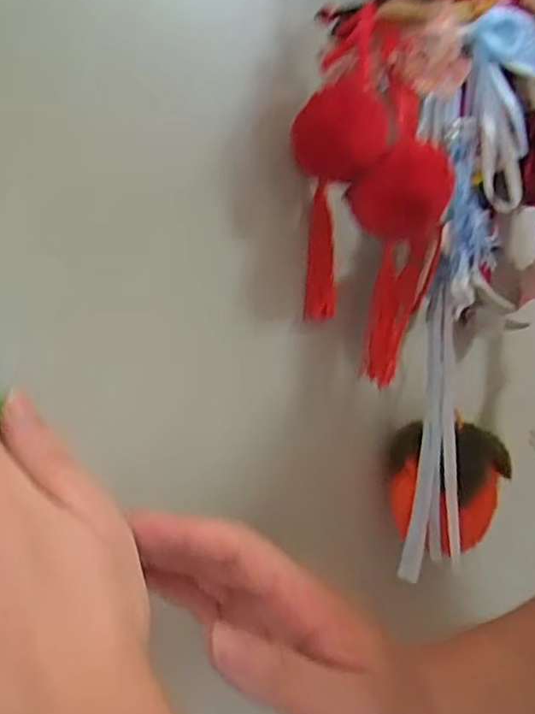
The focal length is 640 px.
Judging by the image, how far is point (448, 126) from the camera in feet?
1.251

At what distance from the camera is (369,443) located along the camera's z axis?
447mm

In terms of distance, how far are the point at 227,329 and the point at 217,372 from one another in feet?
0.104

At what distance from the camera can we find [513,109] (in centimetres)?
38.8

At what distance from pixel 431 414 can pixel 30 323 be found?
24.7 cm

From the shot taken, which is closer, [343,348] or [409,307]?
[409,307]

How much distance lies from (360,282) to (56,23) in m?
0.556

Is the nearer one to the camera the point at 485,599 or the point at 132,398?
the point at 132,398

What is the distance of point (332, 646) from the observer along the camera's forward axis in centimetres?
27.0

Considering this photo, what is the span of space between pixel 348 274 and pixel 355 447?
122 millimetres

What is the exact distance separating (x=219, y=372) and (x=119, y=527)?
0.554 ft

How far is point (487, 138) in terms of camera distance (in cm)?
38.9

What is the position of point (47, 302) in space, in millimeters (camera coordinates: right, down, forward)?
(-125, -31, 355)

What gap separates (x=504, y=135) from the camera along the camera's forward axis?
39.0 cm

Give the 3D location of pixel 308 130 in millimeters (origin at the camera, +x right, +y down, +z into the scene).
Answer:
(21, -117, 325)

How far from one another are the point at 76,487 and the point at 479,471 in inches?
10.77

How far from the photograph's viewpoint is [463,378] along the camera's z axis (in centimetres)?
49.3

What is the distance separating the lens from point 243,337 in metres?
0.400

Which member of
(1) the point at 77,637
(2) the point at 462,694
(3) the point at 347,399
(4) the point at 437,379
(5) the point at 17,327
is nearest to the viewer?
(1) the point at 77,637

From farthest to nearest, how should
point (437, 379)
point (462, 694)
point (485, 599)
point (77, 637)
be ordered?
1. point (485, 599)
2. point (437, 379)
3. point (462, 694)
4. point (77, 637)

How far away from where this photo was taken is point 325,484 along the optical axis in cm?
45.0

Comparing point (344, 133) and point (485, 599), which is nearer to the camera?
point (344, 133)

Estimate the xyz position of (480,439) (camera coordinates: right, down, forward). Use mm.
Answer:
(138, 52, 428)
